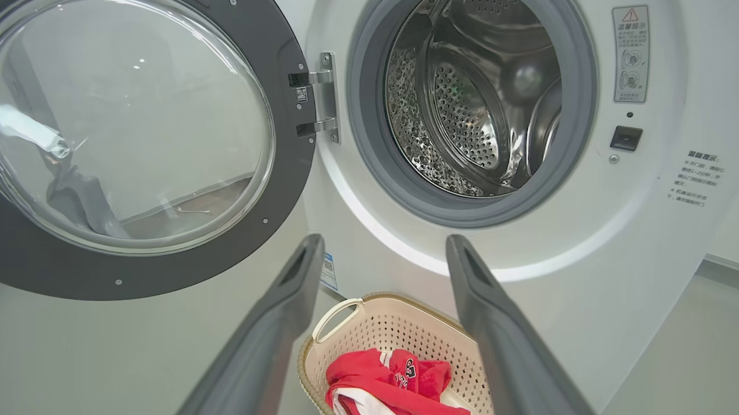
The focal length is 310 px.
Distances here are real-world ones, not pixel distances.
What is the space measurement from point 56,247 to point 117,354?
39.9 cm

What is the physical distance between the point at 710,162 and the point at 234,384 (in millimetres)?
343

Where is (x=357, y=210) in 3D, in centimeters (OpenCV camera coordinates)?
(-2.2, 0.6, 52.9)

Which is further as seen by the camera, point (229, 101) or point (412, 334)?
point (412, 334)

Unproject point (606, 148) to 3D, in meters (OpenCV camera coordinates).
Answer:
(0.219, -0.055, 0.284)

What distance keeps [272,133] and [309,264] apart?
1.208ft

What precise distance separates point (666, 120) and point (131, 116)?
1.572 ft

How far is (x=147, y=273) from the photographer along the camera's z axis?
38.2cm

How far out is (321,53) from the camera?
0.45m

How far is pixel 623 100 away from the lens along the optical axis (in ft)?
0.86

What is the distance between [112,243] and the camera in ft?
1.00

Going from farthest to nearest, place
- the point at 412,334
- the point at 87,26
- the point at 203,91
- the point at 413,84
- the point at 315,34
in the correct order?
the point at 413,84 → the point at 412,334 → the point at 315,34 → the point at 203,91 → the point at 87,26

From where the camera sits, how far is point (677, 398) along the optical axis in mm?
484

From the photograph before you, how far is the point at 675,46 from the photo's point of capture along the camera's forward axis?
22.3 centimetres

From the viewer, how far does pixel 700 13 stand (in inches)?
7.93

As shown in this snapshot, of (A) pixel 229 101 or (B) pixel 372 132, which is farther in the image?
(B) pixel 372 132

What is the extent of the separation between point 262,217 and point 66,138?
0.23 m

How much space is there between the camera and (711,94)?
21.4 cm

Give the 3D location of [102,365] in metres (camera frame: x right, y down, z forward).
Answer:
(-0.506, 0.299, 0.563)

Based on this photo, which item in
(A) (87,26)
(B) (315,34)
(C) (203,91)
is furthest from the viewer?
(B) (315,34)

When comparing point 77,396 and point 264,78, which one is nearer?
point 264,78

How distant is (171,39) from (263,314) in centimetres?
34.6

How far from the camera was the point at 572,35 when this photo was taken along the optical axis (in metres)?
0.26
